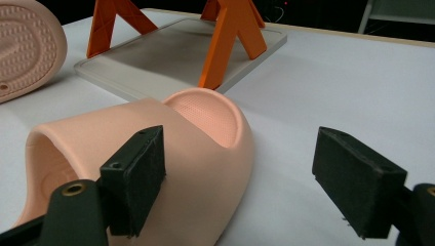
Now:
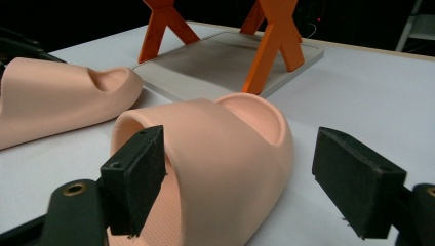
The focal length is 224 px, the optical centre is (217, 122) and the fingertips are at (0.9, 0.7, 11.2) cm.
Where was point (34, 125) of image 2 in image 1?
out of view
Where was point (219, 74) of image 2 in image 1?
[176, 66]
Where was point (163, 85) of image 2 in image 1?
[114, 82]
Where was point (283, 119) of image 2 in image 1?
[241, 115]
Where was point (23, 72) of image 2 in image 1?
out of view
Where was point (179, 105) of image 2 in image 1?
[110, 111]
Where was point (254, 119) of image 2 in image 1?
[211, 116]
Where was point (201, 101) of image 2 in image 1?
[144, 103]
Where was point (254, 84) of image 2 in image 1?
[212, 76]
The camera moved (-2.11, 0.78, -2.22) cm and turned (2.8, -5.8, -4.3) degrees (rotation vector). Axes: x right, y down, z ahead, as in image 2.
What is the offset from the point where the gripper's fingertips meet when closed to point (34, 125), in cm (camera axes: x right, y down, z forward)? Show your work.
In image 1: out of view, so can't triangulate
Depth by eye ≈ 24.4 cm
Right of the camera ≈ -20.2 cm
Down from the camera ≈ 0.3 cm
Offset = (right, down, depth) - fingertips = (-20.2, 0.3, 24.4) - (0.9, 0.7, 11.2) = (-21.1, -0.4, 13.2) cm
If I closed now, would that point be between the fingertips? no
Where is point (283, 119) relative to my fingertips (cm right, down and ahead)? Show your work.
In image 1: (241, 115)
Lens distortion: small
Corrected for the turn = (241, 115) rotated by (-2.8, 5.8, 4.3) degrees = (264, 129)
Disparity in x = 264 - 283 = -19 px
Pixels from centre = 264 - 217 = 47 px
Depth = (focal length * move right - pixels from centre * move ahead) / disparity = (224 * (-2.11) - 47 * (-2.22)) / (-19) = (-472.64 - (-104.34)) / (-19) = -368.3 / (-19) = 19.4 cm
Right of the camera = (x - centre x) * depth / focal length = (283 - 217) * 19.4 / 224 = 5.7 cm
Down from the camera = (y - centre y) * depth / focal length = (119 - 122) * 19.4 / 224 = -0.3 cm
Offset = (right, down, depth) - fingertips = (5.7, -0.3, 19.4) - (0.9, 0.7, 11.2) = (4.8, -1.0, 8.2) cm
If I closed now, would that point be between the fingertips? no
